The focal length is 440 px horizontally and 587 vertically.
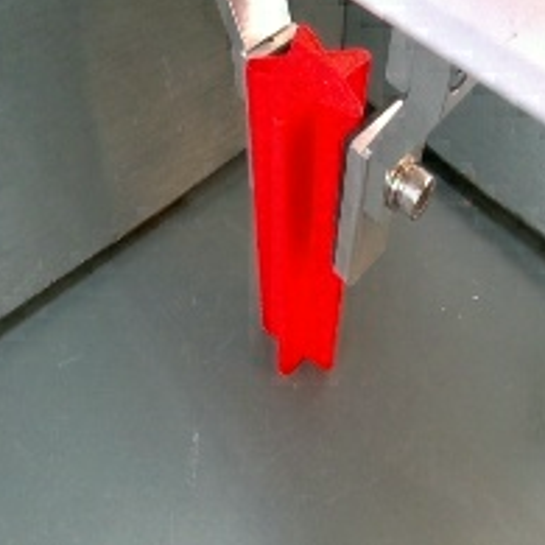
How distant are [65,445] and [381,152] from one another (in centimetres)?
14.9

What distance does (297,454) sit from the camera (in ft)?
0.56

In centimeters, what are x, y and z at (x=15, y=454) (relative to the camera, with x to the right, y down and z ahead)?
(-10.3, 5.5, 17.4)

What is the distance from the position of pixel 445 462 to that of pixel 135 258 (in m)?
0.16

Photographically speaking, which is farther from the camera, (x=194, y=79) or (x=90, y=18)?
(x=194, y=79)

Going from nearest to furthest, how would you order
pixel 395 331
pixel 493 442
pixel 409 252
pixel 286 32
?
pixel 286 32 < pixel 493 442 < pixel 395 331 < pixel 409 252

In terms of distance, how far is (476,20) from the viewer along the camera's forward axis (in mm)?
68

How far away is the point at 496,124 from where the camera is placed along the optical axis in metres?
0.23

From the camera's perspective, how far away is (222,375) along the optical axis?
0.19 m

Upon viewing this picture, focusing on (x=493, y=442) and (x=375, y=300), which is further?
(x=375, y=300)

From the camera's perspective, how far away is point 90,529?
159 mm

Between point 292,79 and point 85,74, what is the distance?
0.13 metres

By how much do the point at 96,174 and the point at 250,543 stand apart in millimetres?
147

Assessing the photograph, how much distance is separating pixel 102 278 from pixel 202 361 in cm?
6.5

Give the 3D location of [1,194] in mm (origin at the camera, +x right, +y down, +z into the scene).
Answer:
(-120, -26, 197)

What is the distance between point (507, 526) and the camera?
6.13 inches

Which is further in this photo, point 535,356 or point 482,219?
point 482,219

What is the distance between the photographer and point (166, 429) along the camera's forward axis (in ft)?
0.58

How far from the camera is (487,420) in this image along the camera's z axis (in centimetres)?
17.7

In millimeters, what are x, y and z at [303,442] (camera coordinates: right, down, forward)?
(12, 52, 174)

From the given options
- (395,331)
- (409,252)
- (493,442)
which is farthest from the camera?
(409,252)

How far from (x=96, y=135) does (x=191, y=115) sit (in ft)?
0.16

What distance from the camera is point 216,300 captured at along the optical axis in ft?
0.69
